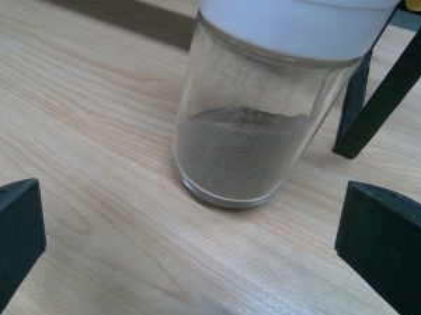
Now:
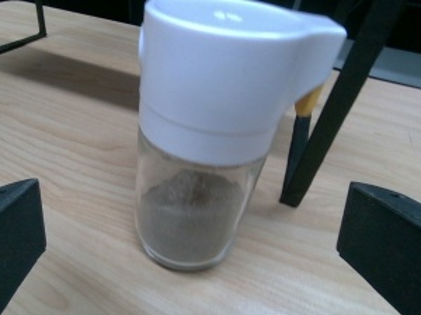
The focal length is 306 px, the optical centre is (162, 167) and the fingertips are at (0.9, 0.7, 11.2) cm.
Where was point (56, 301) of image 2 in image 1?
[79, 225]
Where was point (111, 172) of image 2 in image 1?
[145, 103]
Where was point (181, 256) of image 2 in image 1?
[226, 189]
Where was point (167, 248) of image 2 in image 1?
[211, 177]
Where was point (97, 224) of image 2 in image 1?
[127, 152]
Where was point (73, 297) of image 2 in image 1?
[98, 222]
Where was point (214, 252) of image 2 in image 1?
[264, 188]
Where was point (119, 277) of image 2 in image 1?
[150, 208]
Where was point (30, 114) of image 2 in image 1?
[57, 38]
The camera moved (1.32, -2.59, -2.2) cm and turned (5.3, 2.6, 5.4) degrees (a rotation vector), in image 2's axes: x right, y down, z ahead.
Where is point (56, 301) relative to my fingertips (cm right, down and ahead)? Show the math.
Match in image 1: (79, 225)
Lens distortion: small
Corrected for the turn = (79, 225) rotated by (-5.3, -2.6, -5.4) degrees = (69, 264)
Disparity in y = 264 - 301 = -37 px
Pixels from centre = 264 - 167 = 97 px
Depth = (focal length · move down - pixels from centre · move ahead) / disparity = (306 · (-2.59) - 97 · (-2.2)) / (-37) = (-792.54 - (-213.4)) / (-37) = -579.14 / (-37) = 15.7 cm
Right of the camera = (x - centre x) · depth / focal length = (56 - 162) · 15.7 / 306 = -5.4 cm
Down from the camera = (y - centre y) · depth / focal length = (301 - 167) · 15.7 / 306 = 6.9 cm
From the fingertips = (right, down, depth) - fingertips = (-5.4, 6.9, 15.7) - (0.9, 0.7, 11.2) = (-6.3, 6.2, 4.5) cm
Between the fingers? no
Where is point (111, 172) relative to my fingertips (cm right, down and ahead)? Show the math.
Match in image 1: (145, 103)
Lens distortion: small
Corrected for the turn = (145, 103) rotated by (-5.3, -2.6, -5.4) degrees = (127, 134)
Disparity in y = 134 - 172 = -38 px
Pixels from centre = 134 - 167 = -33 px
Depth = (focal length · move down - pixels from centre · move ahead) / disparity = (306 · (-2.59) - (-33) · (-2.2)) / (-38) = (-792.54 - 72.6) / (-38) = -865.14 / (-38) = 22.8 cm
Right of the camera = (x - centre x) · depth / focal length = (111 - 162) · 22.8 / 306 = -3.8 cm
Down from the camera = (y - centre y) · depth / focal length = (172 - 167) · 22.8 / 306 = 0.4 cm
From the fingertips = (right, down, depth) - fingertips = (-3.8, 0.4, 22.8) - (0.9, 0.7, 11.2) = (-4.7, -0.3, 11.6) cm
Between the fingers? no
